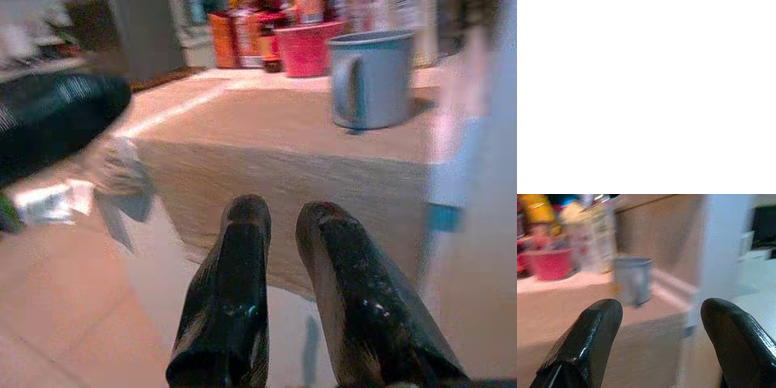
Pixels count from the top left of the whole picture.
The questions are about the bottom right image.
- pixel x=593, y=211 z distance from camera: 49.5 cm
- relative depth pixel x=659, y=296 wrt pixel x=744, y=344: 27.7 cm
- farthest of pixel x=703, y=282 and pixel x=713, y=194: pixel x=703, y=282
- nearer to lens (pixel x=600, y=336 / pixel x=708, y=240): pixel x=600, y=336
